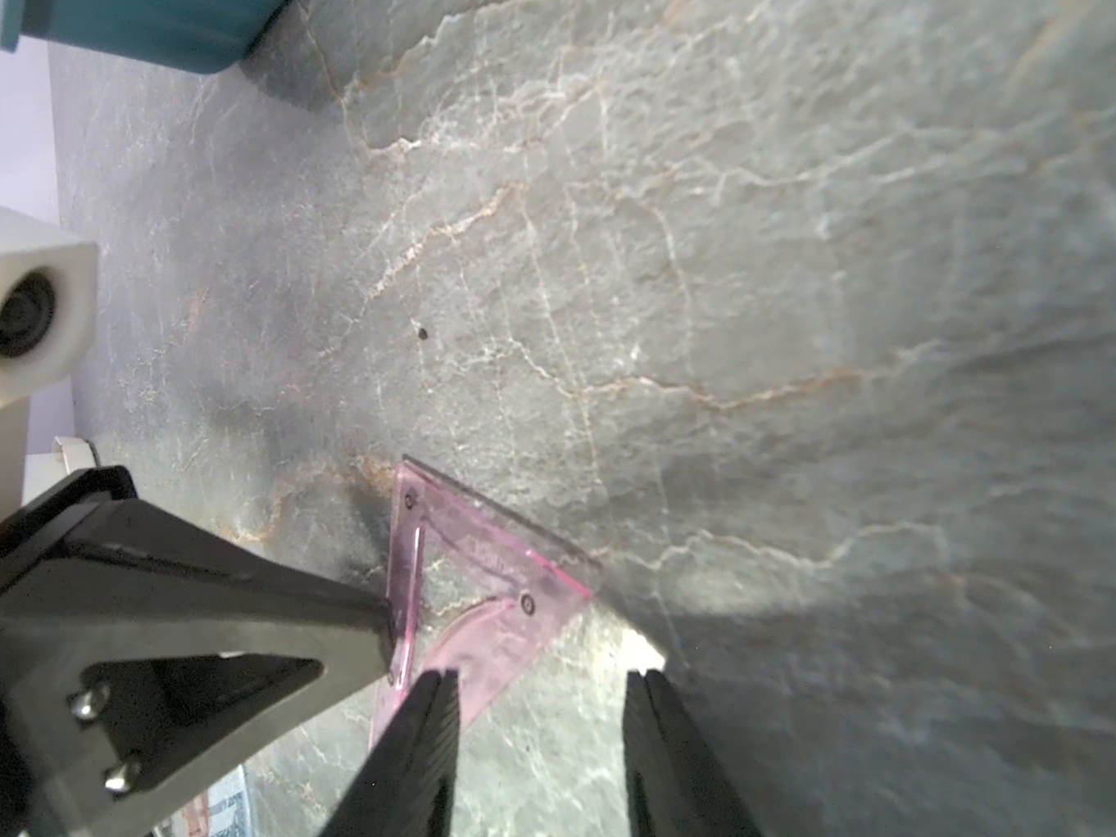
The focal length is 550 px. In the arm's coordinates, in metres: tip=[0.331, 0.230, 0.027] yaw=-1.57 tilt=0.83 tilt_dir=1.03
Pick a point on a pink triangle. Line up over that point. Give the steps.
Pink triangle: pixel (487, 563)
Where the gripper would land: (604, 661)
Error right in the picture ≈ -0.033 m
Error up in the picture ≈ 0.011 m
Picture right, in the arm's axes = (cos(yaw), sin(yaw)) = (cos(-1.57), sin(-1.57)) = (0.001, -1.000)
Picture up, in the arm's axes = (-sin(yaw), cos(yaw)) = (1.000, 0.001)
Move = error right × picture right + error up × picture up = -0.033 × (0.001, -1.000) + 0.011 × (1.000, 0.001) = (0.011, 0.033) m
Goal = tip + move = (0.331, 0.230) + (0.011, 0.033) = (0.342, 0.263) m
Distance to move = √(0.011² + 0.033²) = 0.035 m
Lined up already (within 0.02 m)? 0.035 ≥ 0.02, so no
